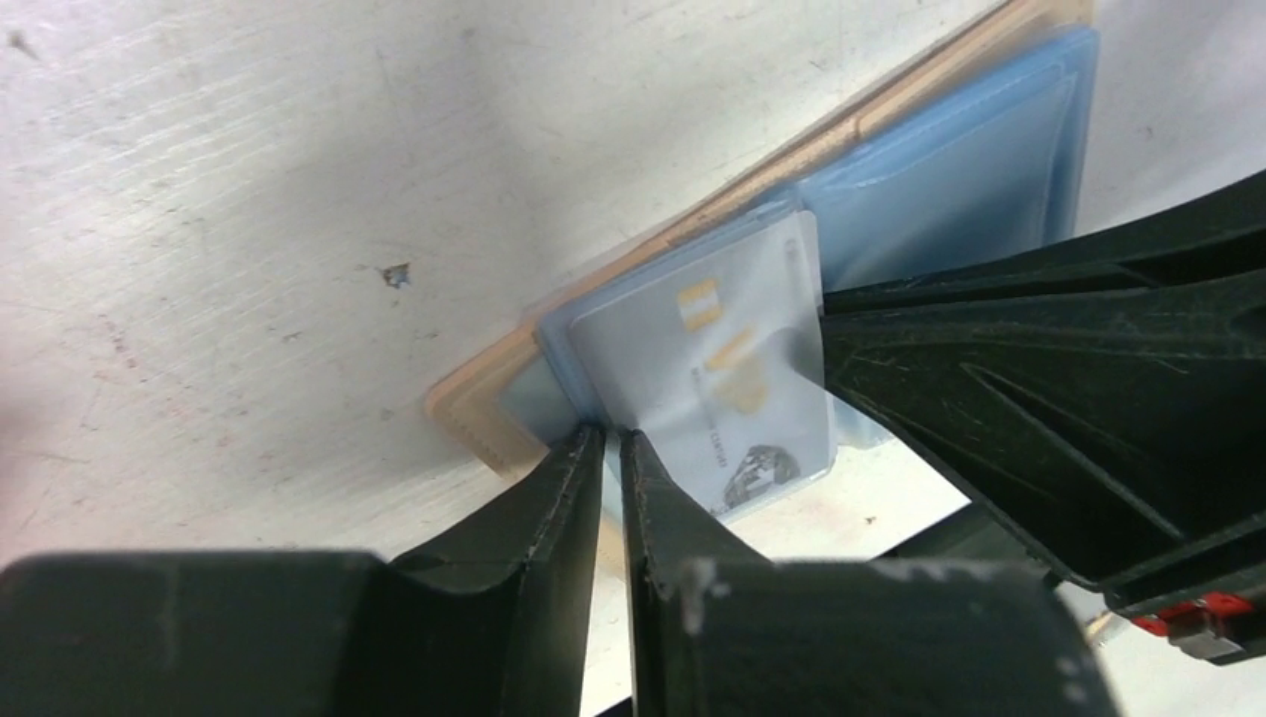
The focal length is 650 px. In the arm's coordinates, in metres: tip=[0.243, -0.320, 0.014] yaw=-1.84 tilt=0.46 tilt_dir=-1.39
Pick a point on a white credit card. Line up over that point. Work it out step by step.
White credit card: at (696, 347)
Spot straight below the gripper: (597, 422)
Gap right in the picture ≈ 0.021 m
Gap up in the picture ≈ 0.023 m
Picture right, in the arm's axes = (cos(yaw), sin(yaw)) = (cos(-1.84), sin(-1.84)) = (-0.266, -0.964)
Picture up, in the arm's axes = (-sin(yaw), cos(yaw)) = (0.964, -0.266)
Move = gap right × picture right + gap up × picture up = 0.021 × (-0.266, -0.964) + 0.023 × (0.964, -0.266) = (0.017, -0.026) m
Target = tip + move = (0.243, -0.320) + (0.017, -0.026) = (0.260, -0.346) m
Length of the move = √(0.017² + (-0.026)²) = 0.031 m
Lined up before moving (within 0.02 m)? 0.031 ≥ 0.02, so no
